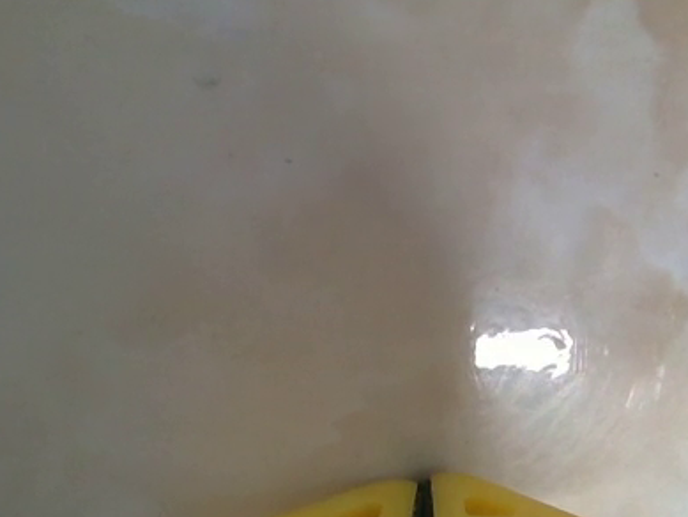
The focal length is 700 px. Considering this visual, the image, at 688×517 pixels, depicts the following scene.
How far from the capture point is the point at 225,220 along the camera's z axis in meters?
0.070

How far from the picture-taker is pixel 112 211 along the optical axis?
0.223ft

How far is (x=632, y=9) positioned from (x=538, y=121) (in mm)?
15

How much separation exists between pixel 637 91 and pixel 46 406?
0.071m

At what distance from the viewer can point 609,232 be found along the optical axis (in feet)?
0.259

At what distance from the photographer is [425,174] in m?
0.072

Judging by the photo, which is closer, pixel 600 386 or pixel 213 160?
pixel 213 160

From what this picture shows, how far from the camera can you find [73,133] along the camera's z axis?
0.064 metres

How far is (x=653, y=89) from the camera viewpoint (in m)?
0.073

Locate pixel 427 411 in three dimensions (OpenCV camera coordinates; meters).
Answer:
(0.010, 0.019, 0.084)

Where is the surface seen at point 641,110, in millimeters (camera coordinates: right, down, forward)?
(33, -16, 73)

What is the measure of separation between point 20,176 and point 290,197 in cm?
2.4

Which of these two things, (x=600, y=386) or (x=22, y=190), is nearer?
(x=22, y=190)

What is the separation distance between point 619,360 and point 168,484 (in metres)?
0.057

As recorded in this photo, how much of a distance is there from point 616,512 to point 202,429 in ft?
0.203

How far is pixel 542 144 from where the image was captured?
0.073 metres

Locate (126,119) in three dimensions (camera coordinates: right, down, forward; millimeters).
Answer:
(-19, -13, 65)

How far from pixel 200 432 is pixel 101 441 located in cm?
1.0

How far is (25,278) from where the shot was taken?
69mm

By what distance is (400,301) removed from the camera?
3.06 inches
